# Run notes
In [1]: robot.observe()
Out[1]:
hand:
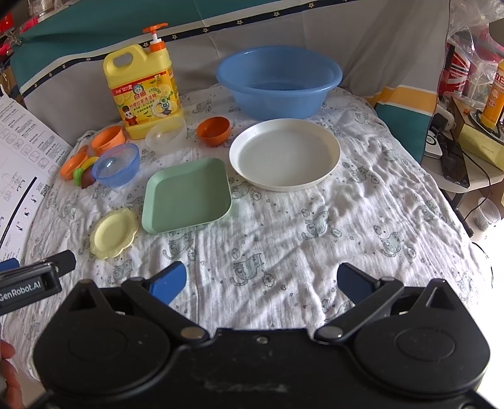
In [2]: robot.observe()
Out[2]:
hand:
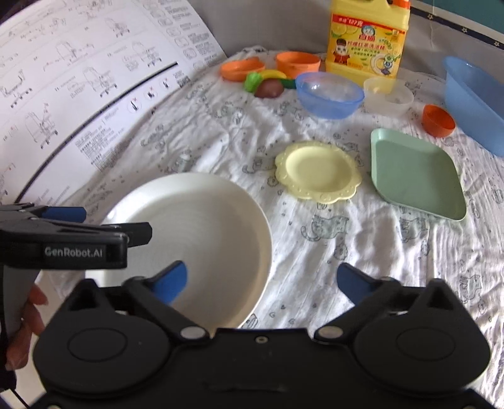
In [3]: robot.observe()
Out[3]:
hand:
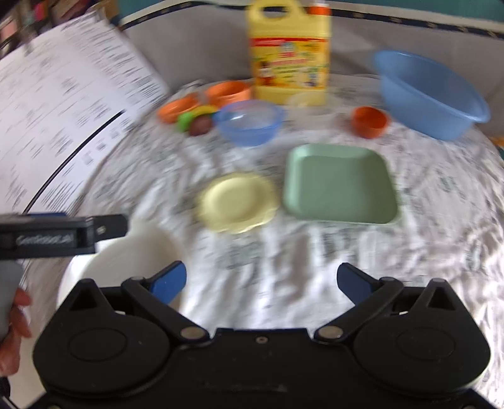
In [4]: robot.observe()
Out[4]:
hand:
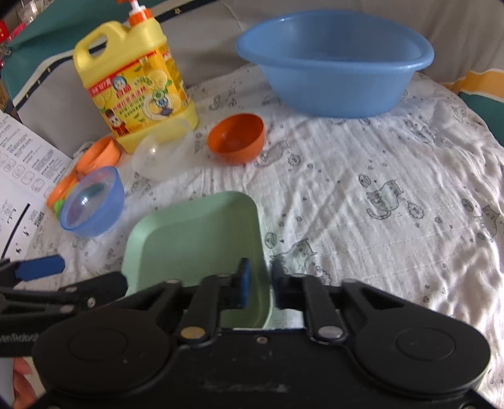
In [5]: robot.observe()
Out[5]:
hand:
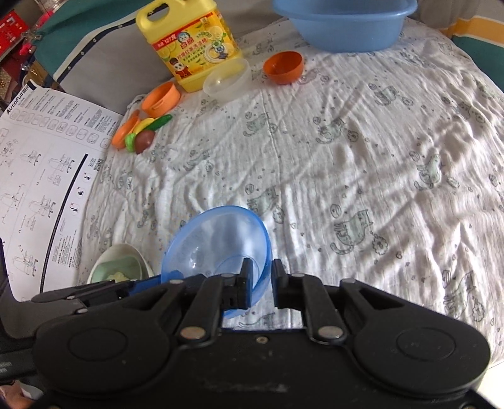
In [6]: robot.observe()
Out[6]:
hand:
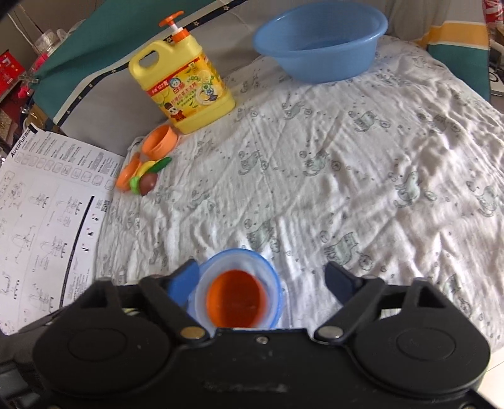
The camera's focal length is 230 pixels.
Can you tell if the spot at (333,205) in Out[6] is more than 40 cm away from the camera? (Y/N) N
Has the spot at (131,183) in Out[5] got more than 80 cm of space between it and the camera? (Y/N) N
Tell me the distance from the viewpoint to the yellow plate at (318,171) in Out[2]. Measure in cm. 26.2 cm
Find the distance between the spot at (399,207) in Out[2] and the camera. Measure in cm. 23.2 cm
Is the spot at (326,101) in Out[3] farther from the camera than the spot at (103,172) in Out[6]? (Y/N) N
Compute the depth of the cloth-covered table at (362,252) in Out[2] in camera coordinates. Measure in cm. 20.4 cm
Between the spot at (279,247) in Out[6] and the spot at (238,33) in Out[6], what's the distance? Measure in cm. 52.8 cm
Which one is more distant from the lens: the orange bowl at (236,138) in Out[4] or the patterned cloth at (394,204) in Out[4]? The orange bowl
